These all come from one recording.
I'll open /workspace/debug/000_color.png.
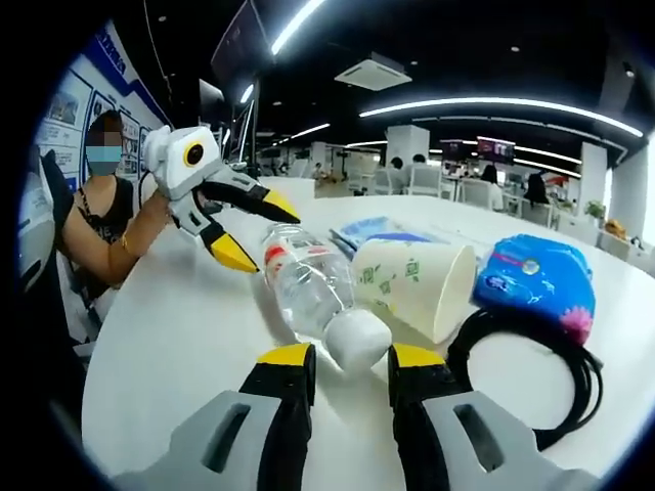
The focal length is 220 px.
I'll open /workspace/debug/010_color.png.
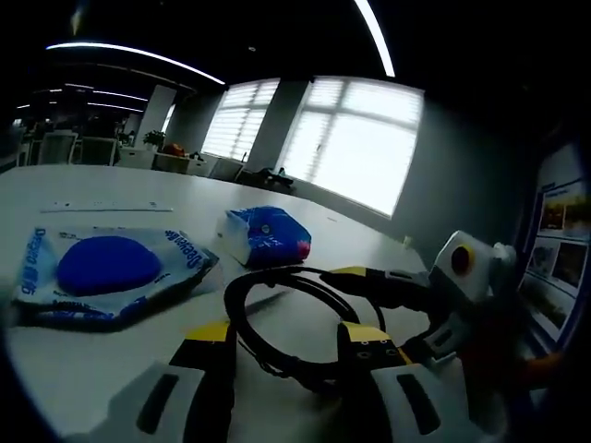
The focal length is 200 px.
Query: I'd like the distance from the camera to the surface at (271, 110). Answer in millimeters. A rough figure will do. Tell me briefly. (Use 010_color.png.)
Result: Close to 2909 mm.
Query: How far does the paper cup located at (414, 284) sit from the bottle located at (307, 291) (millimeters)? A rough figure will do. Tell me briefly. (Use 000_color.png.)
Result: My estimate is 67 mm.
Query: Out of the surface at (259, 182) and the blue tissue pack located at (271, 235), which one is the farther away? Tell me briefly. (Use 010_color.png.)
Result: I think the surface at (259, 182).
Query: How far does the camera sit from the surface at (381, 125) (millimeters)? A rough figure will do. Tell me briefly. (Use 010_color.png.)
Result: It's about 1974 mm away.
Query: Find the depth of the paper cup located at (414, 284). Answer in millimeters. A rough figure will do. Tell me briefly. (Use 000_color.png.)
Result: The paper cup located at (414, 284) sits about 130 mm away.
